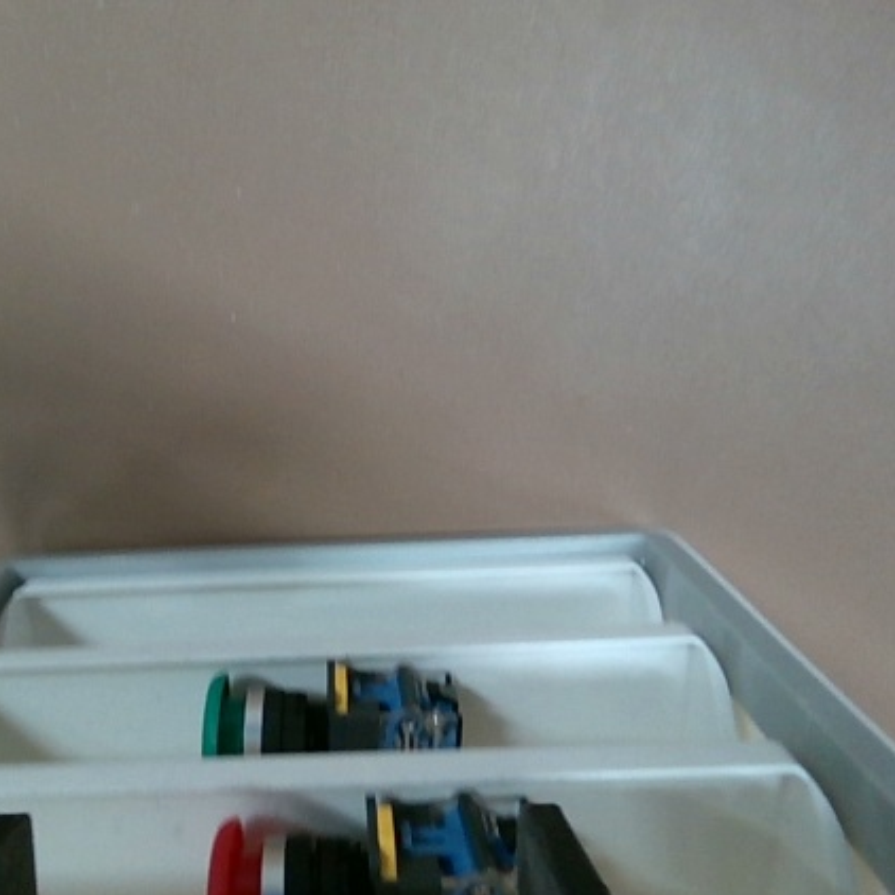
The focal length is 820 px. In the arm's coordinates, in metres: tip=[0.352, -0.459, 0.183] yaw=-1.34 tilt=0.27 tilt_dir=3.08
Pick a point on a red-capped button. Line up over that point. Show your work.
Red-capped button: at (348, 874)
Where the gripper would land: (344, 513)
Error right in the picture ≈ 0.012 m
Error up in the picture ≈ -0.025 m
Picture right, in the arm's axes = (cos(yaw), sin(yaw)) = (cos(-1.34), sin(-1.34)) = (0.229, -0.973)
Picture up, in the arm's axes = (-sin(yaw), cos(yaw)) = (0.973, 0.229)
Move = error right × picture right + error up × picture up = 0.012 × (0.229, -0.973) + (-0.025) × (0.973, 0.229) = (-0.022, -0.017) m
New position = tip + move = (0.352, -0.459) + (-0.022, -0.017) = (0.330, -0.476) m
Length of the move = √((-0.022)² + (-0.017)²) = 0.028 m
Lined up before moving (within 0.02 m)? 0.028 ≥ 0.02, so no
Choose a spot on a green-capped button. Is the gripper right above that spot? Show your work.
Green-capped button: at (327, 715)
Where the gripper would land: (344, 513)
Error right in the picture ≈ 0.002 m
Error up in the picture ≈ -0.028 m
Picture right, in the arm's axes = (cos(yaw), sin(yaw)) = (cos(-1.34), sin(-1.34)) = (0.229, -0.973)
Picture up, in the arm's axes = (-sin(yaw), cos(yaw)) = (0.973, 0.229)
Move = error right × picture right + error up × picture up = 0.002 × (0.229, -0.973) + (-0.028) × (0.973, 0.229) = (-0.027, -0.008) m
New position = tip + move = (0.352, -0.459) + (-0.027, -0.008) = (0.325, -0.467) m
Length of the move = √((-0.027)² + (-0.008)²) = 0.028 m
Lined up (within 0.02 m)? 0.028 ≥ 0.02, so no
